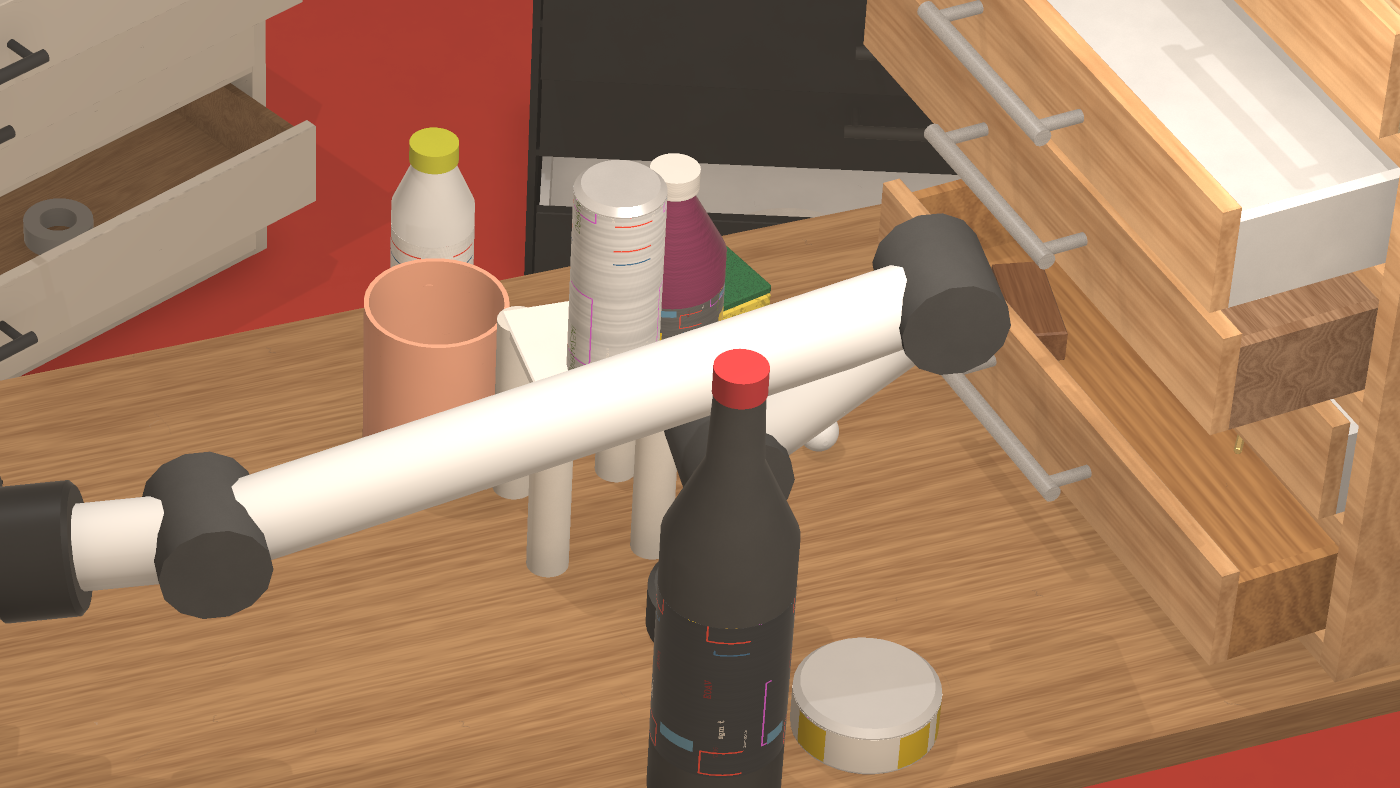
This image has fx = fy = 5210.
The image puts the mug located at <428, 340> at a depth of 3.15 meters.
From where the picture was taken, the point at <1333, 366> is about 2.90 meters away.
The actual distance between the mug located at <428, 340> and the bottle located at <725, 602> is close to 0.42 meters.
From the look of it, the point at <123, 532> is 2.82 meters from the camera.
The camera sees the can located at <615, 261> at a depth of 2.93 meters.
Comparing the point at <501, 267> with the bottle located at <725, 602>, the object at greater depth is the point at <501, 267>.
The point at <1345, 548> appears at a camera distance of 2.97 meters.
